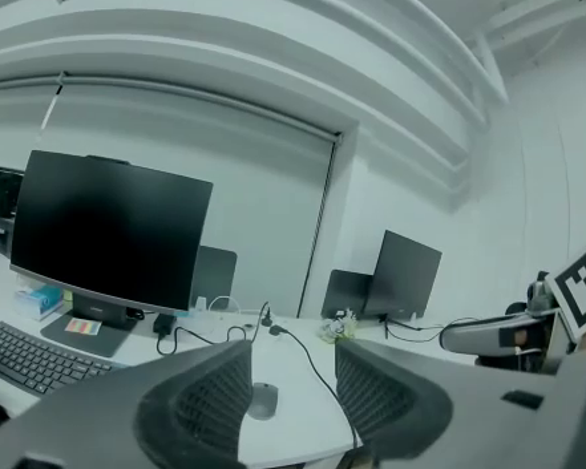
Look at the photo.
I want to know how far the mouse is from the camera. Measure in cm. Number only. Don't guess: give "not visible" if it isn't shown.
32.1
